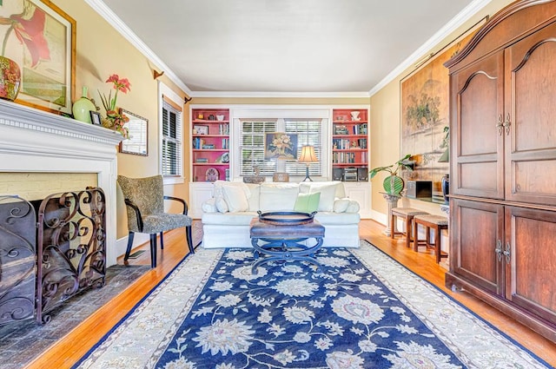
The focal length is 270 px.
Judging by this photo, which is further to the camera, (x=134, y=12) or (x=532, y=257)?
(x=134, y=12)

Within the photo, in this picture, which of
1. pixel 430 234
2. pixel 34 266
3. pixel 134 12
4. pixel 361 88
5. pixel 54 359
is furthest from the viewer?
pixel 361 88

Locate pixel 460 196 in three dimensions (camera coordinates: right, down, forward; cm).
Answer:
(146, 10, 219)

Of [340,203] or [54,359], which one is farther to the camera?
[340,203]

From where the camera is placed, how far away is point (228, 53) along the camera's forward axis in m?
3.86

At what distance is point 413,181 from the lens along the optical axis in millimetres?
3498

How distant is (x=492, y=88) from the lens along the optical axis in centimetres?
188

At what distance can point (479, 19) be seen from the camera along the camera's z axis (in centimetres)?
278

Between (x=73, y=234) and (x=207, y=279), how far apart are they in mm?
1121

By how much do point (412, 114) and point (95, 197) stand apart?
4149 mm

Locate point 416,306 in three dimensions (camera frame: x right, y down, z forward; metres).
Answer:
(1.00, 0.89, 1.98)

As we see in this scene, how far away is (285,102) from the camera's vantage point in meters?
5.87

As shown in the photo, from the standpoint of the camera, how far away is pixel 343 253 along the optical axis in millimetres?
3266

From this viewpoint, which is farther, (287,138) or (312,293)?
(287,138)

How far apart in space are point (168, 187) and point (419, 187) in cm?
394

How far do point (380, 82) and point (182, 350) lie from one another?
5.29 m

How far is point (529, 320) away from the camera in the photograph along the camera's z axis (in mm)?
1620

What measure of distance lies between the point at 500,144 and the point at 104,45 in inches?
147

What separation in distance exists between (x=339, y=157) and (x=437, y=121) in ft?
8.58

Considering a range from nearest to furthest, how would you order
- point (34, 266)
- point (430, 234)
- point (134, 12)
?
1. point (34, 266)
2. point (134, 12)
3. point (430, 234)

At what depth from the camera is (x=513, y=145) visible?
5.61 feet

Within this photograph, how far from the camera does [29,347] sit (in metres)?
1.51

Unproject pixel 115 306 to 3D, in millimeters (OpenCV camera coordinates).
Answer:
(-1198, 899, 2018)
